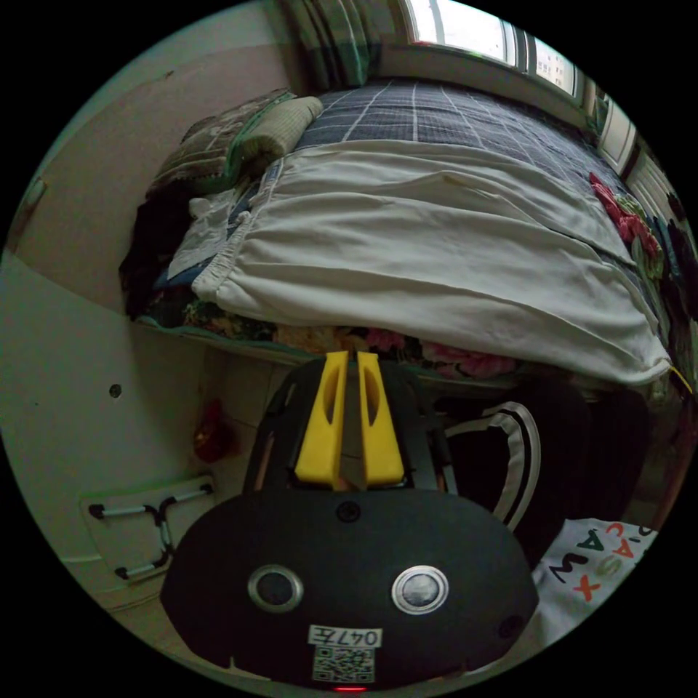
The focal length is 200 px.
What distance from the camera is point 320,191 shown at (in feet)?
0.93

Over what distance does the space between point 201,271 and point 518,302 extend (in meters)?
0.50

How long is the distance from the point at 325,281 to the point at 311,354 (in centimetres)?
11.0

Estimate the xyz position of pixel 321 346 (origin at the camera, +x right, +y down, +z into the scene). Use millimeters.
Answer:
(-40, -12, 277)

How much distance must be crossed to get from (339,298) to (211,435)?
834 millimetres

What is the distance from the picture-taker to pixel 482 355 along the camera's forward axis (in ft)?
0.73

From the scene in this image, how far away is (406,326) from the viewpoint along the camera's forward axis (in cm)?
21.6

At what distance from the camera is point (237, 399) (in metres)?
0.86

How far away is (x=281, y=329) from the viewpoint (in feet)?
0.92

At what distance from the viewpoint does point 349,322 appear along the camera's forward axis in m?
0.23

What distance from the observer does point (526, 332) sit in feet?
0.65

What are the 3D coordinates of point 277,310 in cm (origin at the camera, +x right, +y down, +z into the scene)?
(-9.5, -5.8, 25.1)

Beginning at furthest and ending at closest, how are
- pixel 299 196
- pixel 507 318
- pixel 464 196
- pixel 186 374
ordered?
pixel 186 374 > pixel 299 196 > pixel 464 196 > pixel 507 318

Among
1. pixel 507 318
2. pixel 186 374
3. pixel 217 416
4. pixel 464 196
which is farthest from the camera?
pixel 217 416

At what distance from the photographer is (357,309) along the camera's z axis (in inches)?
8.93

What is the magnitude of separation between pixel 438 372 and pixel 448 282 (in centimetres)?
11.5

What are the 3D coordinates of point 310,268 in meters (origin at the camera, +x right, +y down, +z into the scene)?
(-0.050, -0.108, 0.241)

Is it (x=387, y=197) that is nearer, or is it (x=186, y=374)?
(x=387, y=197)

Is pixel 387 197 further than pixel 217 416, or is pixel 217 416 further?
pixel 217 416

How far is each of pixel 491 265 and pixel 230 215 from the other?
50.1 cm

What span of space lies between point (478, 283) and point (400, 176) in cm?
23.5

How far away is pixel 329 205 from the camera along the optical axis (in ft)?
0.86

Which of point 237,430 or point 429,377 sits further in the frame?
point 237,430
